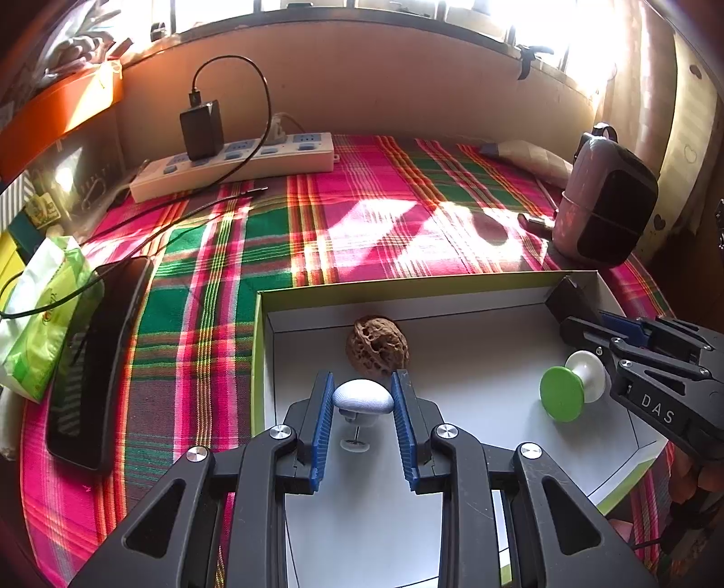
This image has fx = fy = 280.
Compute the norm of the vector from the spot at (216, 130) to the walnut at (378, 345).

~29.9 cm

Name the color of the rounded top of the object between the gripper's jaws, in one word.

White

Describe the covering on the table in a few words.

A colorful plaid tablecloth, mostly pink and green

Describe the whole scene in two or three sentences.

A shallow box with a white interior and green edges sits on a table with a plaid cloth, near a sunlit window. Inside it are a brown wrinkled walnut and a green and white knob-shaped object, while a dark gripper with blue pads holds a small white-topped object over the box. A power strip with a black adapter, a dark phone and a green and white packet are also on the table, and another gripper reaches in from the right.

